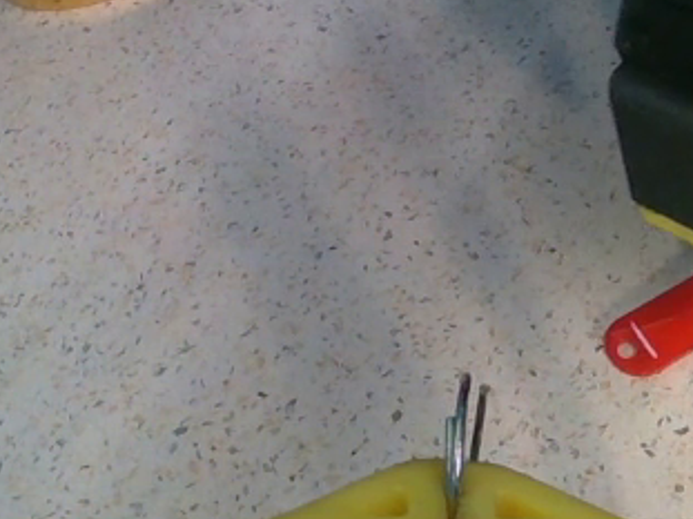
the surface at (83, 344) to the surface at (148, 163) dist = 3.4 inches.
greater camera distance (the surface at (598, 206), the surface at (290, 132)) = The surface at (290, 132).
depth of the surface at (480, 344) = 11.1 inches.
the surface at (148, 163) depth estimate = 15.0 inches.
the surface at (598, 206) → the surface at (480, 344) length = 2.6 inches.
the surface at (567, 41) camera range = 13.6 inches.
